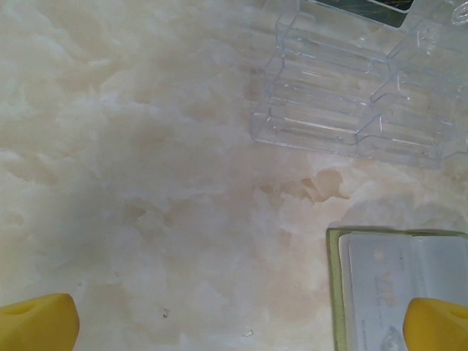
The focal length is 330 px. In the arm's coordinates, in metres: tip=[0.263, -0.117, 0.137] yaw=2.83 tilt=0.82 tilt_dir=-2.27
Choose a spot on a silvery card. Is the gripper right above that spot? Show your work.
Silvery card: pixel (378, 299)
Spot straight below the gripper: (165, 300)
Offset right in the picture ≈ 0.157 m
Offset up in the picture ≈ 0.000 m
Picture right, in the arm's axes = (cos(yaw), sin(yaw)) = (cos(2.83), sin(2.83)) = (-0.952, 0.307)
Picture up, in the arm's axes = (-sin(yaw), cos(yaw)) = (-0.307, -0.952)
Move = offset right · picture right + offset up · picture up = 0.157 · (-0.952, 0.307) + 0.000 · (-0.307, -0.952) = (-0.149, 0.048) m
Goal = tip + move = (0.263, -0.117) + (-0.149, 0.048) = (0.114, -0.069) m
Distance to move = √((-0.149)² + 0.048²) = 0.157 m
Lined up (within 0.02 m)? 0.157 ≥ 0.02, so no
